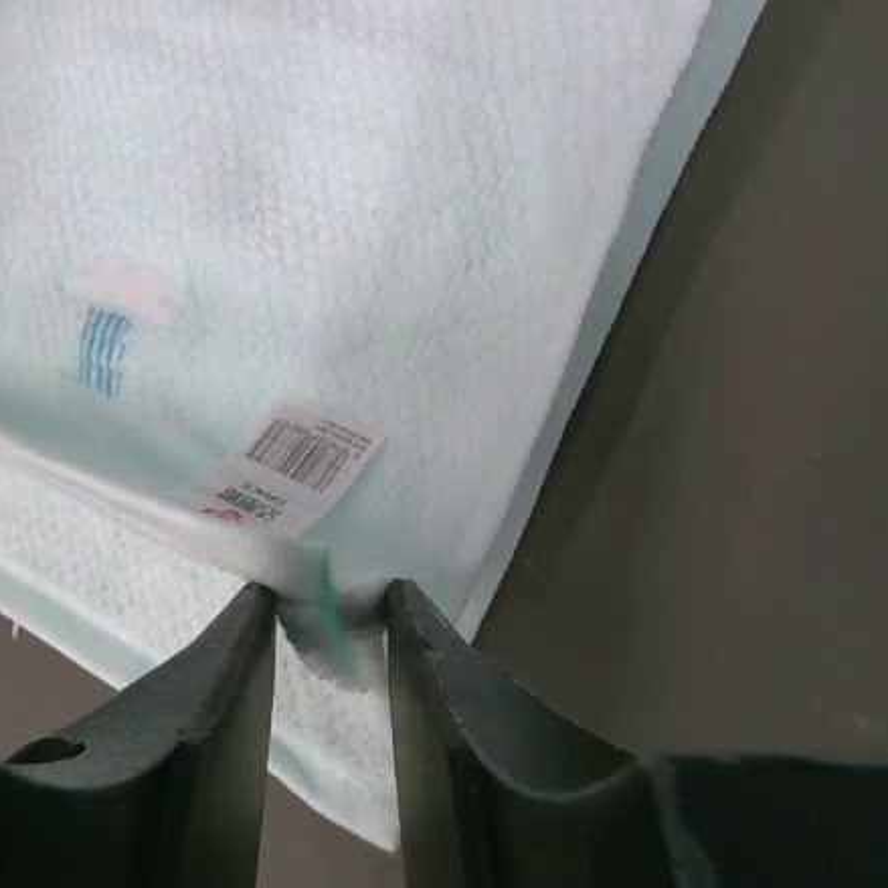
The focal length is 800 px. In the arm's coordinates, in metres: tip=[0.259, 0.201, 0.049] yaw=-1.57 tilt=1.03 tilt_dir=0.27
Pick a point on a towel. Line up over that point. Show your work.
Towel: pixel (233, 288)
Where the gripper would land: (333, 599)
Gap right in the image ≈ -0.043 m
Gap up in the image ≈ 0.076 m
Image right, in the arm's axes = (cos(yaw), sin(yaw)) = (cos(-1.57), sin(-1.57)) = (0.001, -1.000)
Image up, in the arm's axes = (-sin(yaw), cos(yaw)) = (1.000, 0.001)
Move = gap right × image right + gap up × image up = -0.043 × (0.001, -1.000) + 0.076 × (1.000, 0.001) = (0.076, 0.043) m
New position = tip + move = (0.259, 0.201) + (0.076, 0.043) = (0.335, 0.244) m
Distance to move = √(0.076² + 0.043²) = 0.087 m
Lined up before moving (within 0.02 m)? 0.087 ≥ 0.02, so no
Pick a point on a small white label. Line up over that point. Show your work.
Small white label: pixel (304, 460)
Where the gripper would land: (333, 599)
Gap right in the image ≈ -0.020 m
Gap up in the image ≈ 0.031 m
Image right, in the arm's axes = (cos(yaw), sin(yaw)) = (cos(-1.57), sin(-1.57)) = (0.001, -1.000)
Image up, in the arm's axes = (-sin(yaw), cos(yaw)) = (1.000, 0.001)
Move = gap right × image right + gap up × image up = -0.020 × (0.001, -1.000) + 0.031 × (1.000, 0.001) = (0.031, 0.020) m
New position = tip + move = (0.259, 0.201) + (0.031, 0.020) = (0.290, 0.221) m
Distance to move = √(0.031² + 0.020²) = 0.037 m
Lined up before moving (within 0.02 m)? 0.037 ≥ 0.02, so no
